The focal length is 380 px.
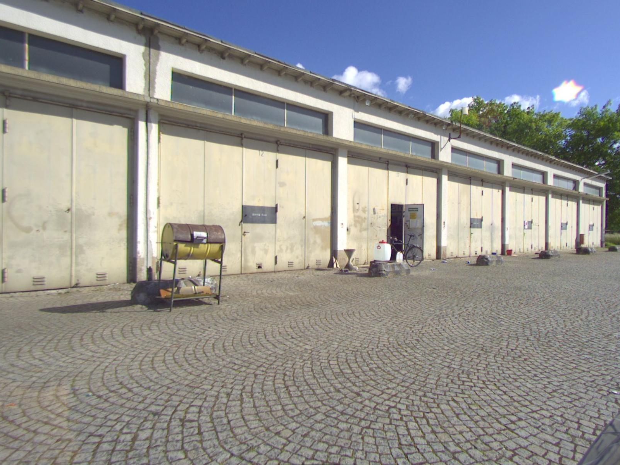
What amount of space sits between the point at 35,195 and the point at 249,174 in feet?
15.6

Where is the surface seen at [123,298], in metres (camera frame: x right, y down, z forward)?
(-3.39, 1.15, 7.05)

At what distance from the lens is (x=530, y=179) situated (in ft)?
68.3

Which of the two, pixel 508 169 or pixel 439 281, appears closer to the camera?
pixel 439 281

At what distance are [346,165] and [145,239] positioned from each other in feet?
21.6

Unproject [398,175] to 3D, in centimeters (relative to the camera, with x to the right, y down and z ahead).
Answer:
(332, -204, 1433)

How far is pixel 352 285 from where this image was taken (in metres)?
8.84

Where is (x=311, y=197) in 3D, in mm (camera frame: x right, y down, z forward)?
(39, -1033, 11735)

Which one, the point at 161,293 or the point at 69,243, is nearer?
the point at 161,293

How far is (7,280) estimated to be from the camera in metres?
7.24

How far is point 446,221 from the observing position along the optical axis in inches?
638

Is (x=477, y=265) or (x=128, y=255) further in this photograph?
(x=477, y=265)

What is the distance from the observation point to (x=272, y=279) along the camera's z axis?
9502mm

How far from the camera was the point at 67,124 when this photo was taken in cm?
778

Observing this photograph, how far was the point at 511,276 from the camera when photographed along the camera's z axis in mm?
10807

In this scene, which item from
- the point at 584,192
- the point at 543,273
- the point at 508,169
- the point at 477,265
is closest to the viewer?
the point at 543,273

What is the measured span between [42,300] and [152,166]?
3354 millimetres

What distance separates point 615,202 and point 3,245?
42.0 m

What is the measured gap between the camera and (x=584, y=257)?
59.5 ft

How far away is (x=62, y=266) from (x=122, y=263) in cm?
110

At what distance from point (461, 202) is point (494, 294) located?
395 inches

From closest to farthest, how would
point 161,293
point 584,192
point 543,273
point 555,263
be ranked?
point 161,293, point 543,273, point 555,263, point 584,192

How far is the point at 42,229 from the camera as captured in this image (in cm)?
756
